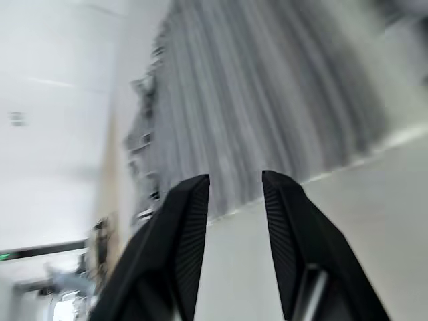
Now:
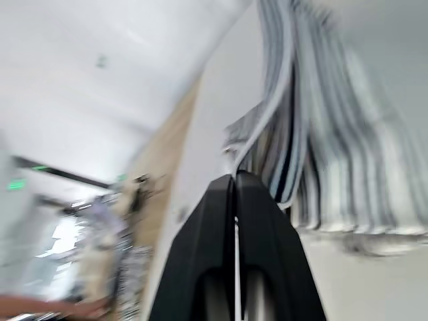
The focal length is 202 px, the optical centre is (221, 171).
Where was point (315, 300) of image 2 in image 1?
on the gripper
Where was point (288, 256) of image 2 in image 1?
on the gripper
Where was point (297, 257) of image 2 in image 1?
on the gripper
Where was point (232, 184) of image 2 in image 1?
on the gripper
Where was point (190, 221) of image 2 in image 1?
on the gripper
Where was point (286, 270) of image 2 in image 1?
on the gripper
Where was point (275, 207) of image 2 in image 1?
on the gripper
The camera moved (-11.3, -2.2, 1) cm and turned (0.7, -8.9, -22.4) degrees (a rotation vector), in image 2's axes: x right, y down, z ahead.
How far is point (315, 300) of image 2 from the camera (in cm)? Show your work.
Same point in image 1: it moves with the camera, so can't triangulate
Depth ≈ 4.7 cm
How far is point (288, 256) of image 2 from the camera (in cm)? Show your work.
Same point in image 1: it moves with the camera, so can't triangulate
Depth ≈ 5.7 cm
